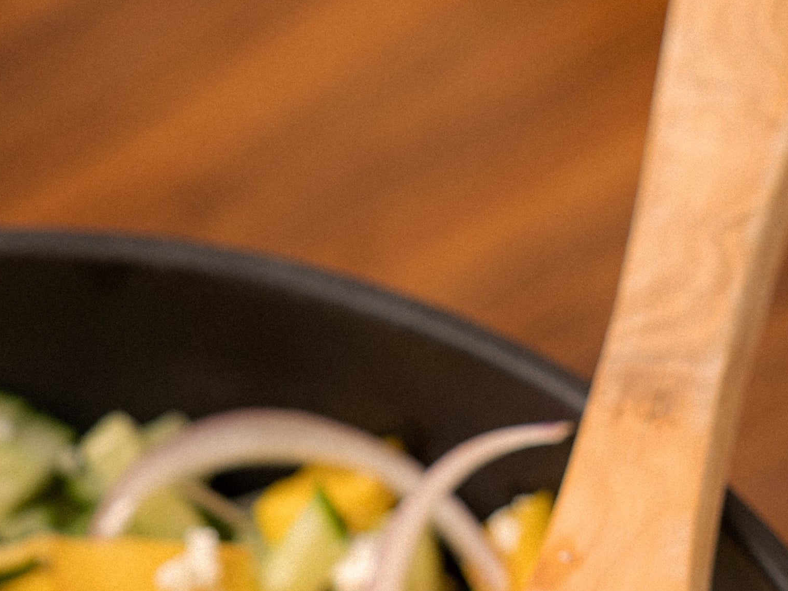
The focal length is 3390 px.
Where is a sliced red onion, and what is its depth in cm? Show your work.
Location: (289, 452)
Edges: (149, 448), (483, 526)
Size in pixels = sqrt((483 - 149)^2 + (526 - 448)^2) = 343 px
Real size: about 5.1 cm
Depth = focal length * real size / size in pixels = 3390 * 5.1 / 343 = 50.4 cm
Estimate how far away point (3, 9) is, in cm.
59.5
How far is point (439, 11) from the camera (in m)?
0.594
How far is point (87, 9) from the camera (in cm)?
59.5
